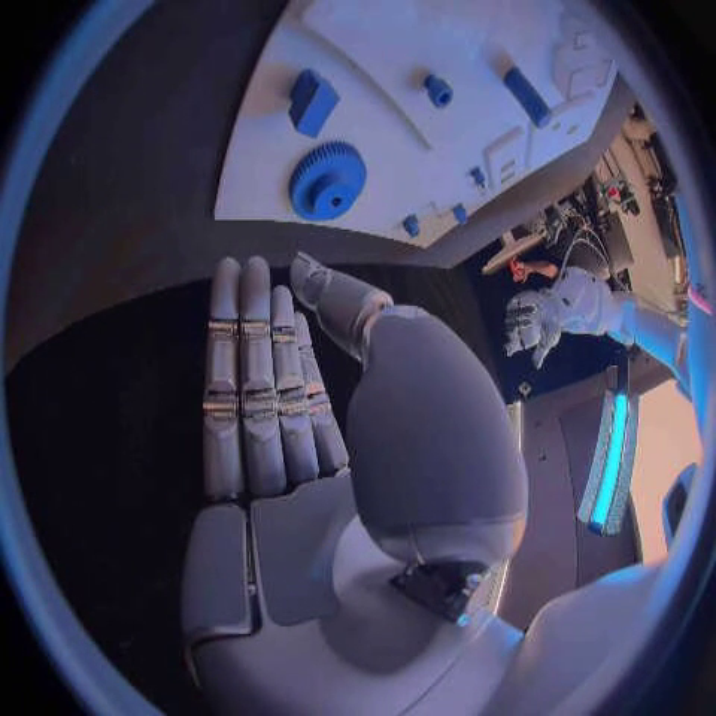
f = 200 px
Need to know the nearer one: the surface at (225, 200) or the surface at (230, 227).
The surface at (225, 200) is in front.
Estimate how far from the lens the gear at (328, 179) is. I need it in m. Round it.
It's 0.12 m away.
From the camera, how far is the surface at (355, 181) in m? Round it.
0.13 m or so.
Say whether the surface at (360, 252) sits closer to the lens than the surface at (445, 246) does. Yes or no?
yes
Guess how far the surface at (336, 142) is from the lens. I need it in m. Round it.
Around 0.11 m.
